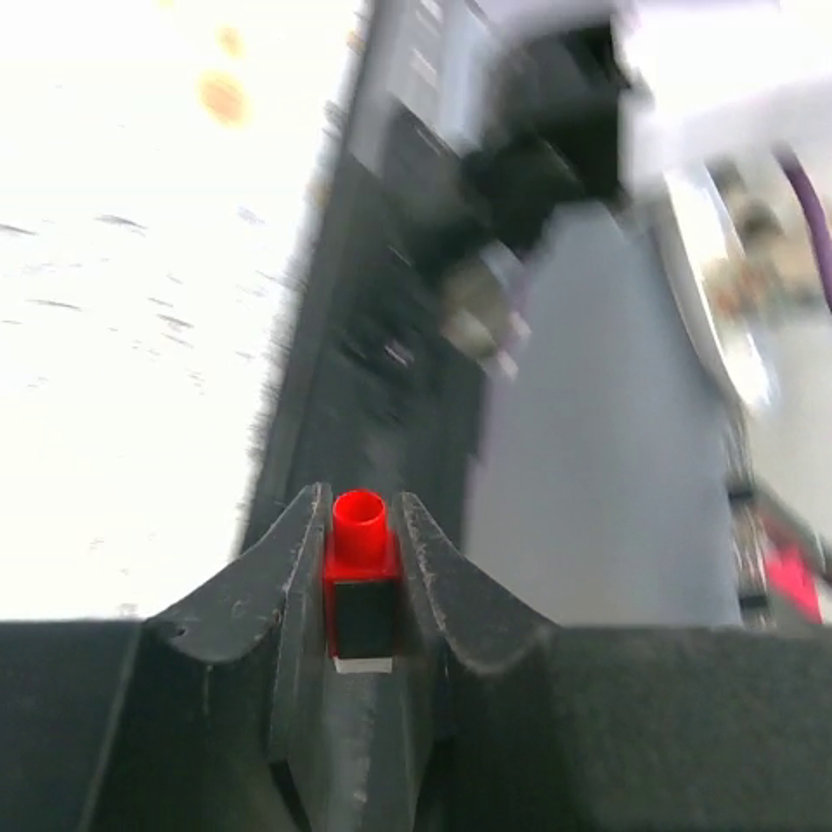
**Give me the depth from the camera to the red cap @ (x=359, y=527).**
Depth: 11.8 centimeters.

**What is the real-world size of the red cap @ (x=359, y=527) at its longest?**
Roughly 1.4 centimeters.

